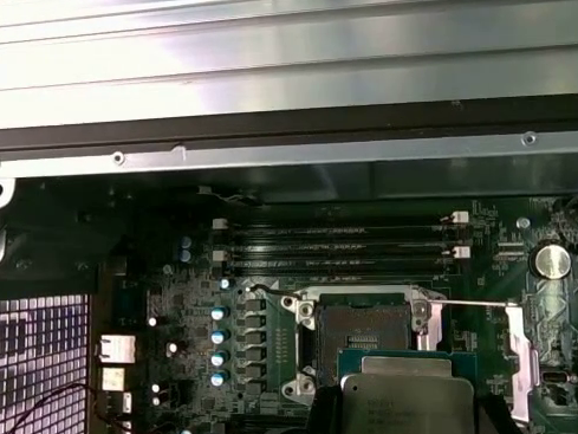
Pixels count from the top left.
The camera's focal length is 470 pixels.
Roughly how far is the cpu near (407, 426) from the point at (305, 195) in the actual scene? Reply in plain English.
Estimated: 168 mm.
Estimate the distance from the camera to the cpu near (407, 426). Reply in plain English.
Its depth is about 139 mm.
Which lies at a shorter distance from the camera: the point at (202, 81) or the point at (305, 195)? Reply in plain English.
It's the point at (305, 195).
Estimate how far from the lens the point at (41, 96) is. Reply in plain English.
I'd say 378 mm.
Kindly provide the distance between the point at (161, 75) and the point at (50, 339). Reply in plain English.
About 206 mm.
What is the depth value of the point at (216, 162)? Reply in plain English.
About 161 mm.
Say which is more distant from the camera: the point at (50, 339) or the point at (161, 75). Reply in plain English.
The point at (161, 75) lies farther out.
